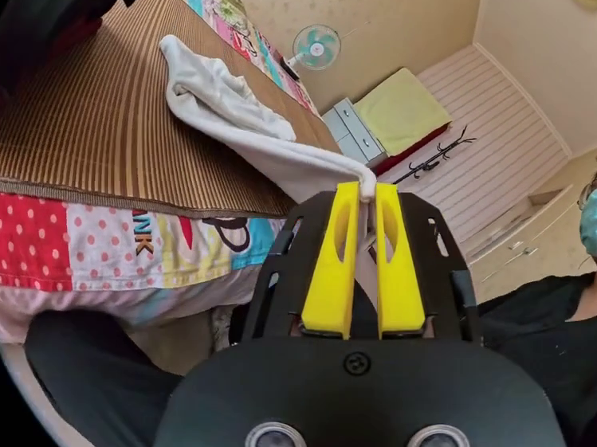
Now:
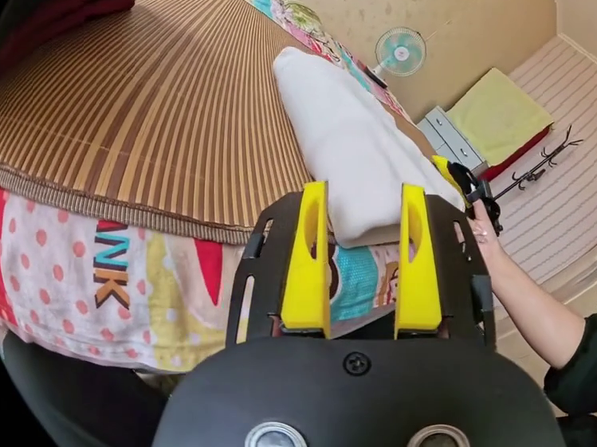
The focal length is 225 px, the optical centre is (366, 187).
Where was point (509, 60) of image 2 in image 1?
[420, 62]
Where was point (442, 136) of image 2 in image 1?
[347, 126]
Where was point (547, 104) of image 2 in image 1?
[449, 105]
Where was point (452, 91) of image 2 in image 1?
[360, 85]
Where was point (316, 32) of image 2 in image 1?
[239, 25]
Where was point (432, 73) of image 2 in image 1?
[344, 67]
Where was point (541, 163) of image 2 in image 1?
[436, 156]
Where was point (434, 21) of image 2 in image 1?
[354, 21]
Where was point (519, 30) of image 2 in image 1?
[434, 37]
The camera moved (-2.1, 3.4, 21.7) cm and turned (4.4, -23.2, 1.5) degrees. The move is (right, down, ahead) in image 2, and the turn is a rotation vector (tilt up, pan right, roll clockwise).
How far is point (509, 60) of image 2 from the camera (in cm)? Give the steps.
Match in image 1: (420, 62)
Lens distortion: too large to triangulate
Estimated depth ~ 263.6 cm
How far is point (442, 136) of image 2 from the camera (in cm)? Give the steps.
Match in image 1: (347, 126)
Lens distortion: small
With the camera's turn undone = (347, 126) rotated by (-4.4, 23.2, -1.5) degrees = (439, 141)
Disparity in y = 141 - 136 = 5 px, too small to triangulate
Estimated depth ~ 276.9 cm
